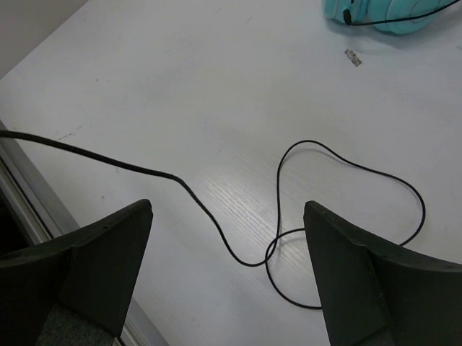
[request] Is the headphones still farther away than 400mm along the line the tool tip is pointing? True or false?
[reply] False
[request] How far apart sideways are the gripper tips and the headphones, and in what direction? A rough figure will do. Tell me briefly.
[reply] About 184mm to the right, I think.
